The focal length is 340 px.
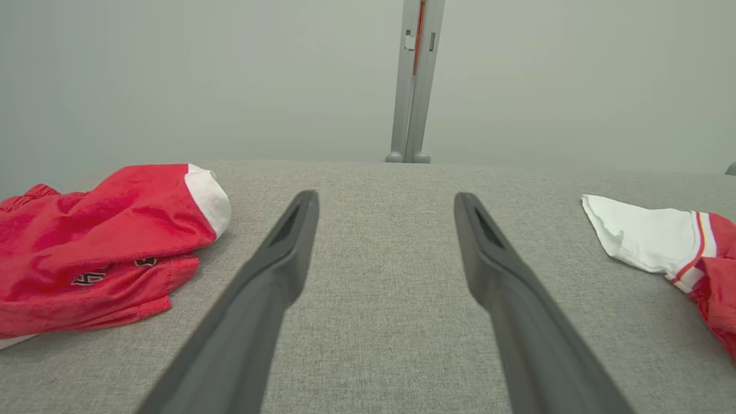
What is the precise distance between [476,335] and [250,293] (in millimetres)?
193

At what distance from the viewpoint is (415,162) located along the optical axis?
0.790 metres

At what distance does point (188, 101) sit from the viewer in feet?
2.187

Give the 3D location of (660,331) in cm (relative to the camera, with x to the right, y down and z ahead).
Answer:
(20.6, 8.8, 23.4)

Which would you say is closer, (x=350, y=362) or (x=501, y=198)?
(x=350, y=362)

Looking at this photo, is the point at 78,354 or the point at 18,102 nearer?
the point at 78,354

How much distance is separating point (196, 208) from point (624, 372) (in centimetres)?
30.9

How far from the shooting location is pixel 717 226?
33.1cm

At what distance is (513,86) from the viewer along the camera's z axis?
27.95 inches

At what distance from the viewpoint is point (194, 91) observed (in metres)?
0.657

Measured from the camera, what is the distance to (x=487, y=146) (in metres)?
0.784

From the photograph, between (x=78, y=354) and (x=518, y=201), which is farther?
(x=518, y=201)

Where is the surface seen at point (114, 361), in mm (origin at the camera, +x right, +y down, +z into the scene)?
(-148, 91, 202)

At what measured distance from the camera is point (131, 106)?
661mm

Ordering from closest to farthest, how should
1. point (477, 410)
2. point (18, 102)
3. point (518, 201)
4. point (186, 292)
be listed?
1. point (477, 410)
2. point (186, 292)
3. point (518, 201)
4. point (18, 102)

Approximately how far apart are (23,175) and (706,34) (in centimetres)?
151.8

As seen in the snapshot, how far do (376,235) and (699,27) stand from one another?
2.956 feet

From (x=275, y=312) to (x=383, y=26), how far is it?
659 millimetres

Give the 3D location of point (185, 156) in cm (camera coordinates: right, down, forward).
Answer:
(-38.9, -10.8, 72.8)

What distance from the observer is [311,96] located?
0.685 meters

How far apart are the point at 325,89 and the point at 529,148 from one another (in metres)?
0.497

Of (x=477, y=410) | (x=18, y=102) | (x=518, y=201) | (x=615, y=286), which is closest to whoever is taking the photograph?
(x=477, y=410)

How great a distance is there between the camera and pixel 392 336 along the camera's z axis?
0.737 feet
